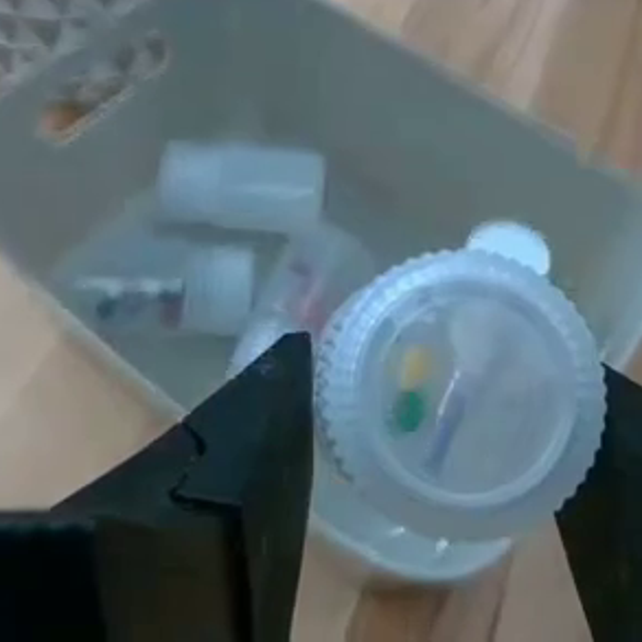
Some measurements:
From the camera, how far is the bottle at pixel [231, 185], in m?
0.27 m
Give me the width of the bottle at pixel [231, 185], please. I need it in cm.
3 cm
